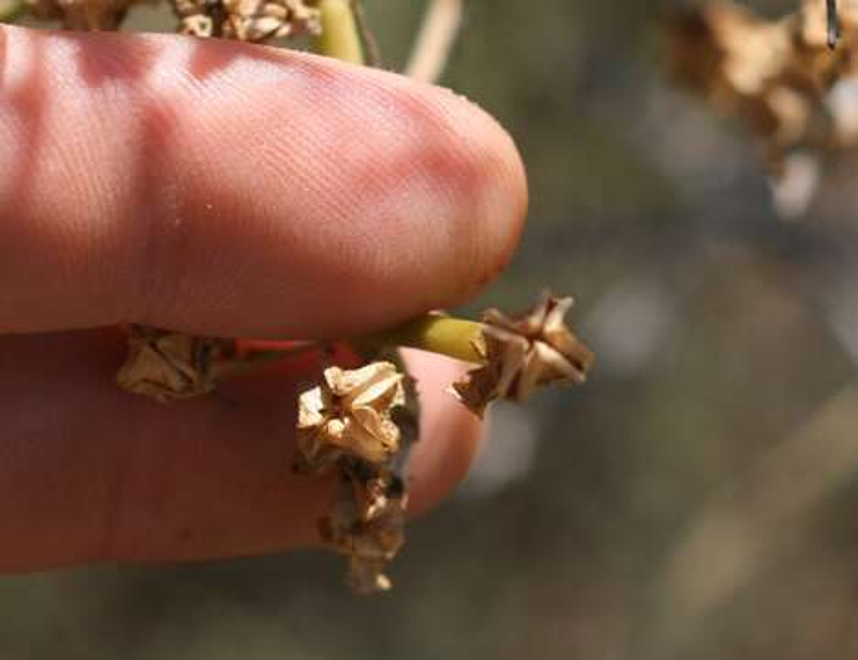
- the plant stem at (433, 338) range from camera (inches): 5.2
- the star-shaped seed pod at (525, 354) range from camera (inches): 5.0
- the point at (125, 461) range from camera (inches): 5.9
- the cluster of seed pod at (374, 407) range from camera (inches): 5.1
- the dry plant debris at (360, 466) range from camera (inches): 5.3
- the point at (4, 136) range from camera (inches): 5.0
- the point at (789, 85) range from camera (inches): 6.6
- the point at (77, 54) distance to camera (inches): 5.1
